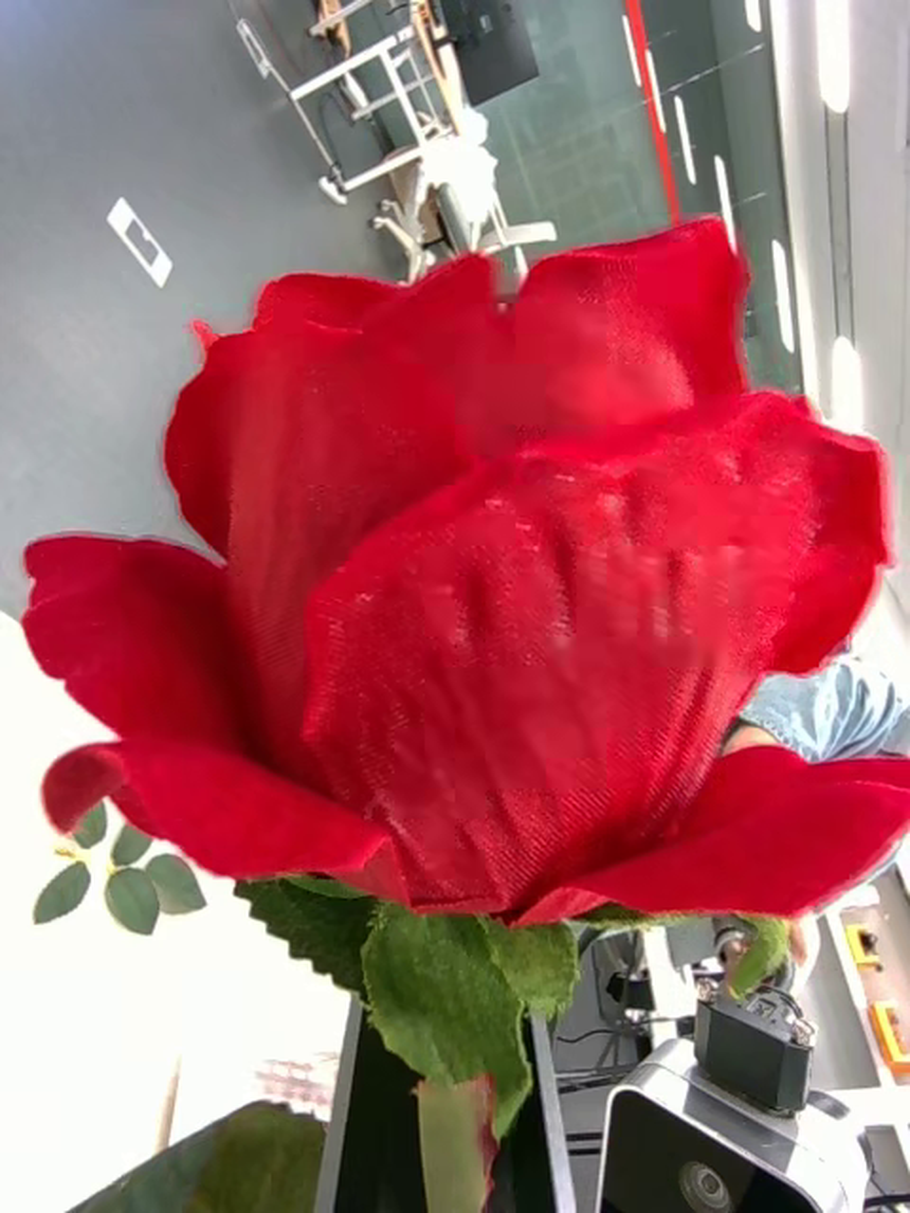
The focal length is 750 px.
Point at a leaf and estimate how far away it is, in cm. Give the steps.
Location: (71, 886)
Edge pixels: (35, 922), (87, 870)
Apparent size = sqrt((87 - 35)^2 + (922 - 870)^2) = 74 px
True size: about 4.4 cm
Depth = focal length * true size / apparent size = 750 * 4.4 / 74 = 44.6 cm
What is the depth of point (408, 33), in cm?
343.0
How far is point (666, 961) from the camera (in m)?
2.69
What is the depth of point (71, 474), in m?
1.62
